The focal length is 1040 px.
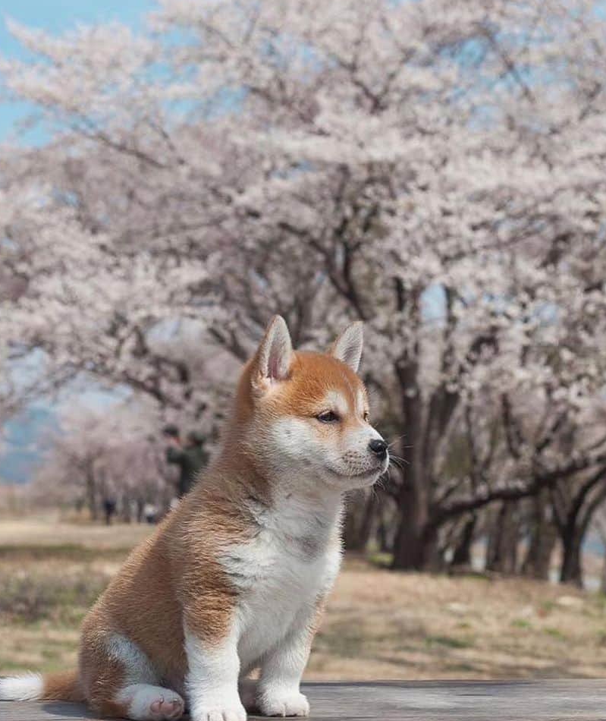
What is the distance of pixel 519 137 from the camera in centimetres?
1869

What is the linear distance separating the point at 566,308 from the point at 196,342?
28.6 ft

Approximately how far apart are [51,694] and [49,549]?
1749 cm

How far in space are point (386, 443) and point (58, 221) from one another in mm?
17788

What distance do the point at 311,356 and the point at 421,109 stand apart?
1551 cm

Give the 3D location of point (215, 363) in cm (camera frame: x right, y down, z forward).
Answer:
(-204, 6, 2409)

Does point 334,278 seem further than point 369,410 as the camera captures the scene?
Yes

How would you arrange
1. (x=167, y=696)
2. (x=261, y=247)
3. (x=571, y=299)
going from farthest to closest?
(x=261, y=247) > (x=571, y=299) > (x=167, y=696)

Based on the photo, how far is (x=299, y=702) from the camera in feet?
9.33

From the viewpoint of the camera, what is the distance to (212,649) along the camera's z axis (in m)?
2.54

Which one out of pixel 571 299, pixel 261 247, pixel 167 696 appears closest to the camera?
pixel 167 696

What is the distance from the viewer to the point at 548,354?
673 inches

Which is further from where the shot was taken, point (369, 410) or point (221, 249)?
point (221, 249)

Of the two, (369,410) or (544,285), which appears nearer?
(369,410)

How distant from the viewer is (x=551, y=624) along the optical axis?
41.4 feet

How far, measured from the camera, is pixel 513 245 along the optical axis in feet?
58.6

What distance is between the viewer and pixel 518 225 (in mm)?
17863

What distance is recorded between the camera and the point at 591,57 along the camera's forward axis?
18767 millimetres

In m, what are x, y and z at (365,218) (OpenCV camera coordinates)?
(1.09, -2.46, 18.01)

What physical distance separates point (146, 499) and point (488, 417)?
3366cm

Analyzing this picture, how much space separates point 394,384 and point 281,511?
62.8 feet

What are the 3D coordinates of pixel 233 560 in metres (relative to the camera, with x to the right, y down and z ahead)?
(-0.17, 0.49, 2.57)

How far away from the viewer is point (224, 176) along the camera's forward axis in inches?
749
